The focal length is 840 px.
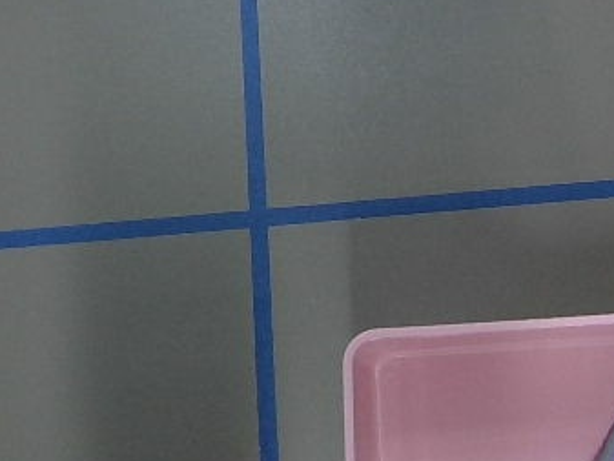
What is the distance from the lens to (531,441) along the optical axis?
0.440 metres

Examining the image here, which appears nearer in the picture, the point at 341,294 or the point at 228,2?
the point at 341,294

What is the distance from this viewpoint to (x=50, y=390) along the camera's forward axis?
0.478 m

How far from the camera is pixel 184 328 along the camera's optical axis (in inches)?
18.68

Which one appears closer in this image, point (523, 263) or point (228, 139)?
point (523, 263)

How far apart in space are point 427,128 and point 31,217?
231mm

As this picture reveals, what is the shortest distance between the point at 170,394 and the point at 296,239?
0.107 m

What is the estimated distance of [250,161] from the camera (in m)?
0.485

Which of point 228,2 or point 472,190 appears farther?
point 228,2

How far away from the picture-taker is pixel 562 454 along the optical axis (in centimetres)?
43.7

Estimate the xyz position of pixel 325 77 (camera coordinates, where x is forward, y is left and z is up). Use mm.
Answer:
(488, -11, 89)

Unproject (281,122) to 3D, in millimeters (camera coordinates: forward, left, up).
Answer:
(487, 15, 62)

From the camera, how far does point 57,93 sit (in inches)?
19.85

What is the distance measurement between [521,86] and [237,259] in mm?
190

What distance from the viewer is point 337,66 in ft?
1.601

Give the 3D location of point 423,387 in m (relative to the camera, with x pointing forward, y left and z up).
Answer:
(0.451, -0.062, -0.083)

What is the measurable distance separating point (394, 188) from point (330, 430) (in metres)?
0.136

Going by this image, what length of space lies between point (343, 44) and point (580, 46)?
138 mm

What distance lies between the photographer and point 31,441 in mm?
474

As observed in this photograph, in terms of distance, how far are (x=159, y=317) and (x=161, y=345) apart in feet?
0.049

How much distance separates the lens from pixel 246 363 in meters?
0.468
